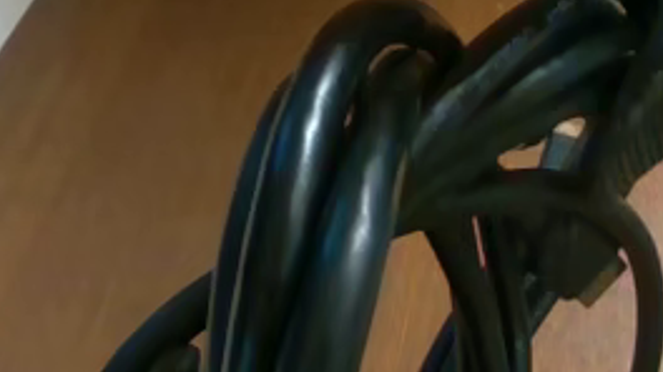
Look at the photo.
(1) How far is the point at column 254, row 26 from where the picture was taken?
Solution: about 725 mm
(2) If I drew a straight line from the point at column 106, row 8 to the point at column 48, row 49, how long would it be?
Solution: about 71 mm
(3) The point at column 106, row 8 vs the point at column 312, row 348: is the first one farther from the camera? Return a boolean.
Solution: true
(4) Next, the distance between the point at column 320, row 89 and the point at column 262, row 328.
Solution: about 25 mm
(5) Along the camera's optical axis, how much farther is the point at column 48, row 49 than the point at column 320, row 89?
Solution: about 686 mm
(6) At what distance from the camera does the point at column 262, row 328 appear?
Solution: about 80 mm
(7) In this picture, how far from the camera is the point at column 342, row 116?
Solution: about 88 mm
